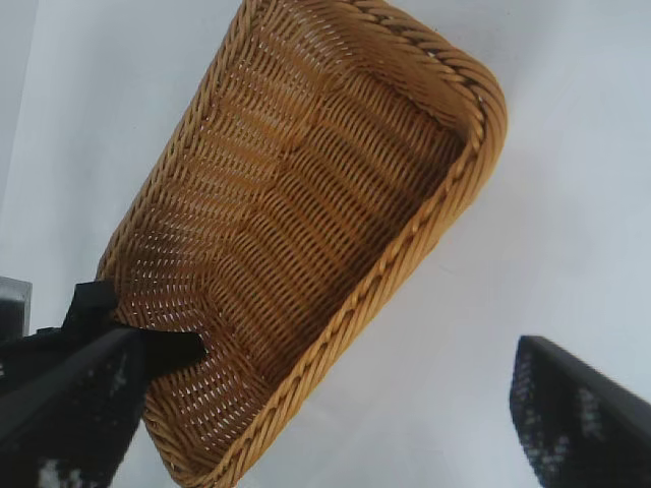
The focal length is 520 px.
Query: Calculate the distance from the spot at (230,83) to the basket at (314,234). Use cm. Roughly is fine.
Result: Estimated: 11 centimetres.
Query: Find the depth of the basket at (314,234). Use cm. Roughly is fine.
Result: Estimated at 36 centimetres.
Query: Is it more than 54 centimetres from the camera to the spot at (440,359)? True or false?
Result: false
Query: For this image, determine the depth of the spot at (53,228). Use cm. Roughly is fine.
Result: Estimated at 57 centimetres.
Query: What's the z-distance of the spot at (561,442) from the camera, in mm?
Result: Estimated at 101 millimetres.
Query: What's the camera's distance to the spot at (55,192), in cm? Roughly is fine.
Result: Maybe 58 centimetres.
